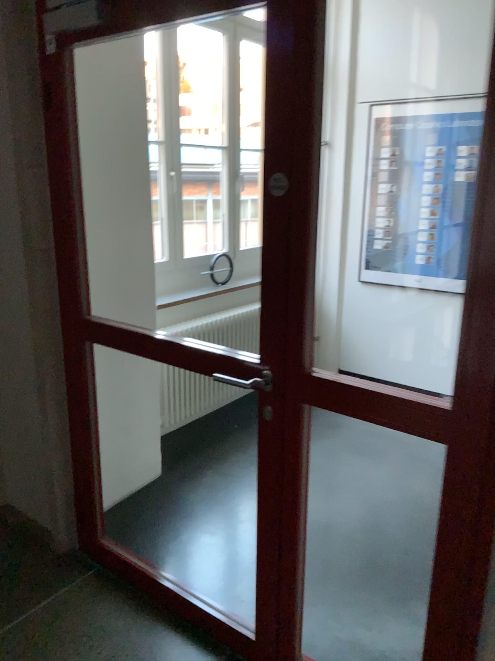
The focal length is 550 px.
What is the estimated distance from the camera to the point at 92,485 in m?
2.31

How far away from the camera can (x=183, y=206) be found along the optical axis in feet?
12.1

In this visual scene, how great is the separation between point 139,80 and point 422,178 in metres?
2.20

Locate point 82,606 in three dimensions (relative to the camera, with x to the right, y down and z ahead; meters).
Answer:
(-0.64, 1.11, 2.15)

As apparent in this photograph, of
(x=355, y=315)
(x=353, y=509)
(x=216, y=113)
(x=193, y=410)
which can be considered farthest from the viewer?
(x=355, y=315)

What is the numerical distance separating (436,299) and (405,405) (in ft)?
9.20

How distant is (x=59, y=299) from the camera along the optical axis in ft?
7.10

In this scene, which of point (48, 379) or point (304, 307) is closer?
point (304, 307)

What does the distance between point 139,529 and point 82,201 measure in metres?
1.54

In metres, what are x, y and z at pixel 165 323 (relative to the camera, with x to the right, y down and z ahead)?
(-0.50, 0.00, 3.34)

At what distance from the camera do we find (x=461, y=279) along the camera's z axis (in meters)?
3.80

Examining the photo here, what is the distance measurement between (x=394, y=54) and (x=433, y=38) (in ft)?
0.88

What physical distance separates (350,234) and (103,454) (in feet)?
8.39

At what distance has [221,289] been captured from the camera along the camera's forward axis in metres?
3.99

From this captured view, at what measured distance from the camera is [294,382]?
1.55 metres

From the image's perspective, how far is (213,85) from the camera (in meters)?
3.77

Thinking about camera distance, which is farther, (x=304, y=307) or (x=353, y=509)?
(x=353, y=509)

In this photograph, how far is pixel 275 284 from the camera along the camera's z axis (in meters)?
1.48

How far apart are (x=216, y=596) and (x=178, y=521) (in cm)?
59

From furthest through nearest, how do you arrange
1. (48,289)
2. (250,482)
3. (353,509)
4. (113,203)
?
(250,482), (353,509), (113,203), (48,289)

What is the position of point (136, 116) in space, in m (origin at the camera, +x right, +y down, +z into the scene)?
(-0.51, -0.95, 2.54)

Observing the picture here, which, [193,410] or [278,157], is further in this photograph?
[193,410]

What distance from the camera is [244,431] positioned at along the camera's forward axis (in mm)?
3674
